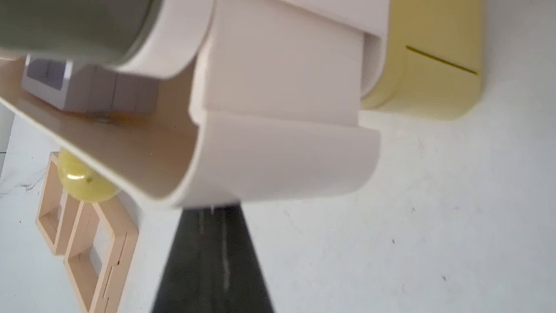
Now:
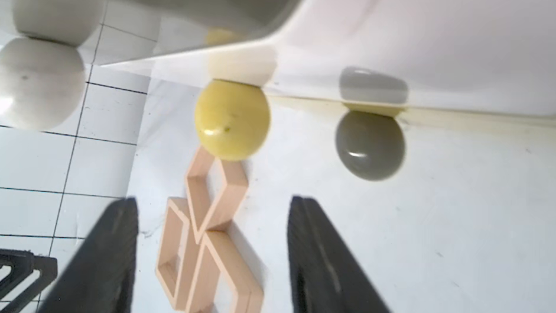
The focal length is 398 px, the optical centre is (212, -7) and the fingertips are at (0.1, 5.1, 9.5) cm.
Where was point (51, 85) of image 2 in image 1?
out of view
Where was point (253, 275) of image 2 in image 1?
[130, 218]
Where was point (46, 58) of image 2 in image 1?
out of view
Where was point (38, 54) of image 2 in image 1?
out of view
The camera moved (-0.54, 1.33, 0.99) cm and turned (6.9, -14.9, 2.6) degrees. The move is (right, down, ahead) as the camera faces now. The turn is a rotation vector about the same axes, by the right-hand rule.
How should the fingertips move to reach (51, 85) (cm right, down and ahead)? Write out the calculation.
Same point in image 1: out of view, so can't triangulate
Depth ≈ 12.0 cm
Right of the camera ≈ -4.8 cm
Down from the camera ≈ 2.6 cm
Offset = (right, down, depth) - fingertips = (-4.8, 2.6, 12.0) - (0.1, 5.1, 9.5) = (-4.9, -2.5, 2.5) cm
Between the fingers? no
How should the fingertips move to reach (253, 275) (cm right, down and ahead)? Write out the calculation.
Same point in image 1: (130, 218)
Lens distortion: small
With the camera's turn undone = (130, 218) rotated by (-6.9, 14.9, -2.6) degrees = (244, 283)
Parallax in x = 244 - 253 = -9 px, too small to triangulate
Depth ≈ 28.8 cm
Right of the camera ≈ 3.0 cm
Down from the camera ≈ 19.1 cm
Offset = (right, down, depth) - fingertips = (3.0, 19.1, 28.8) - (0.1, 5.1, 9.5) = (2.9, 14.0, 19.3) cm
Between the fingers? no
